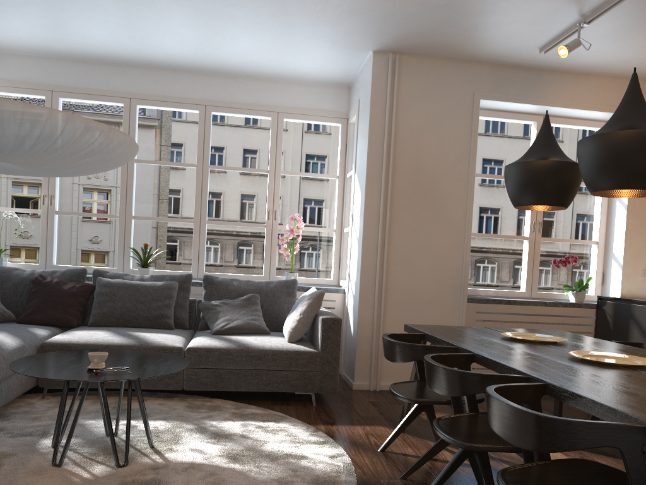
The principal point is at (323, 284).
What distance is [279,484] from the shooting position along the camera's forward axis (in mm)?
2581

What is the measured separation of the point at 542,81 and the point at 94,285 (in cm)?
416

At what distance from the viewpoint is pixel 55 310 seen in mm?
4351

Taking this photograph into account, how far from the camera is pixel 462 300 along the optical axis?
4755 millimetres

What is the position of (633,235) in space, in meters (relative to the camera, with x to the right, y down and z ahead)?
(2.76, -0.44, 4.97)

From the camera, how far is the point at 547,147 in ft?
9.87

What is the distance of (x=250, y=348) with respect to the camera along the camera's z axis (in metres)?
3.98

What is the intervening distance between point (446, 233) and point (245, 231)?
55375 millimetres

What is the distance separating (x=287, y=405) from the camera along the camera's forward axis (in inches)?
159

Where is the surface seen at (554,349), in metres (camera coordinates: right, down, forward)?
(1.14, 0.32, 2.75)

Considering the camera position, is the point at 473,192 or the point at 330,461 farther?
the point at 473,192

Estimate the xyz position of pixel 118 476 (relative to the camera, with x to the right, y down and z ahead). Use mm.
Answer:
(-940, 881, 2561)

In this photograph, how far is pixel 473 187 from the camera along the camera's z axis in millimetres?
4724

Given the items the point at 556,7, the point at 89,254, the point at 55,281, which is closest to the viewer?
the point at 556,7

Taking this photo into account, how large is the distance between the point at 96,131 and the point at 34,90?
3.09m

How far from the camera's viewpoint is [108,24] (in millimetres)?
4316

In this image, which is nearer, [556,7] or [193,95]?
[556,7]

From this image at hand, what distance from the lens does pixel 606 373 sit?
214 cm

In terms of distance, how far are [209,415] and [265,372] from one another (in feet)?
1.75

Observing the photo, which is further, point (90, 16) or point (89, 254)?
point (89, 254)

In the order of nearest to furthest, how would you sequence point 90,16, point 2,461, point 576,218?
point 2,461 < point 90,16 < point 576,218

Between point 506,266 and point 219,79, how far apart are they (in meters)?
48.1

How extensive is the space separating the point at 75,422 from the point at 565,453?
8.89 feet
